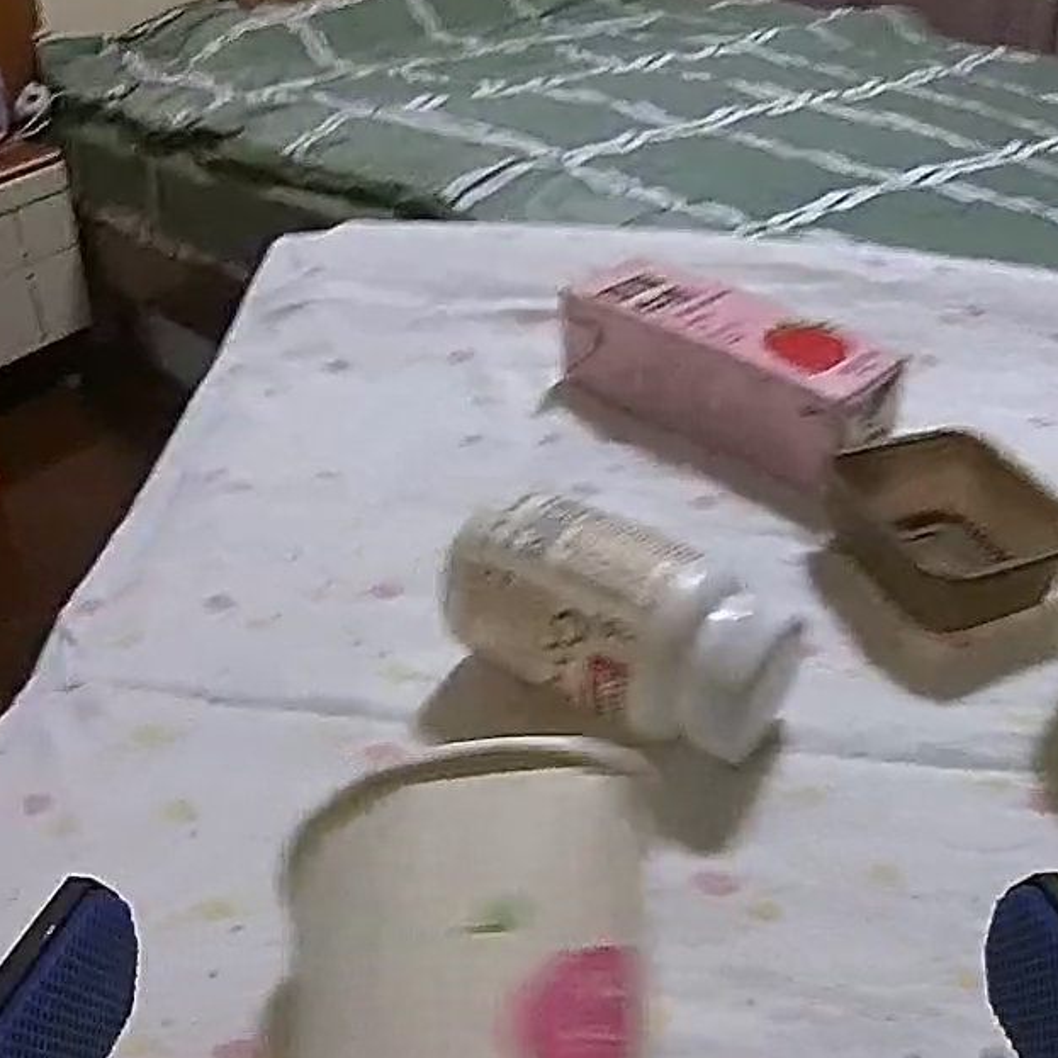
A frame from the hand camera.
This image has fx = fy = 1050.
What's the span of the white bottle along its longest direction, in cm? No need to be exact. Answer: 9 cm
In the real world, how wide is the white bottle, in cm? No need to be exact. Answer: 5 cm
